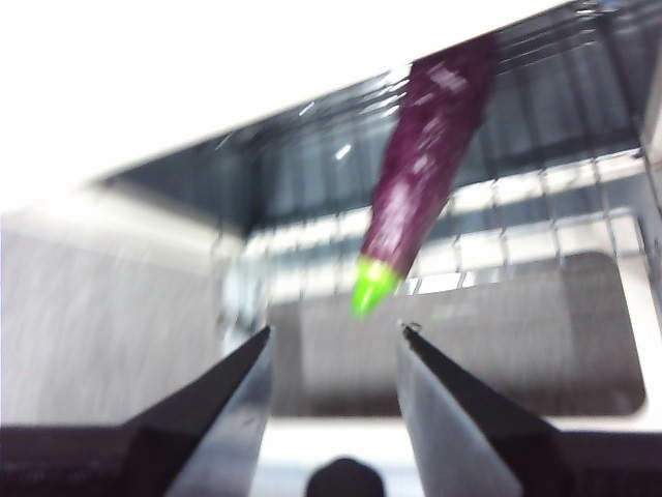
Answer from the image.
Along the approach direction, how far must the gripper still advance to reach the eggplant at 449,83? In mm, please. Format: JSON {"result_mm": 104}
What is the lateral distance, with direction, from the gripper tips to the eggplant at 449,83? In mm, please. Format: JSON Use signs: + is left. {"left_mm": -49}
